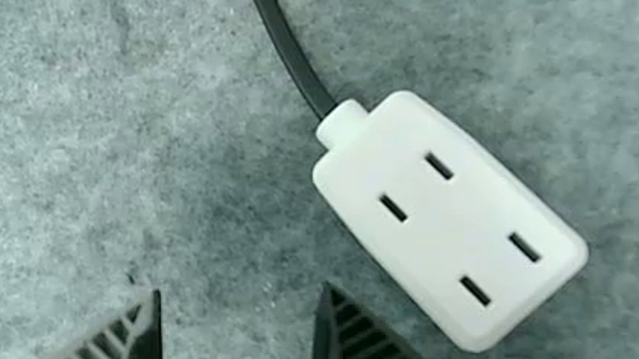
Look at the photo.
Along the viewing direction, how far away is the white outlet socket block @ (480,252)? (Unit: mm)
The white outlet socket block @ (480,252) sits about 128 mm away.
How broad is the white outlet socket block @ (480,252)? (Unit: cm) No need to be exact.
Maybe 3 cm.
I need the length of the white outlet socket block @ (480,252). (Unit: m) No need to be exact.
Looks like 0.05 m.
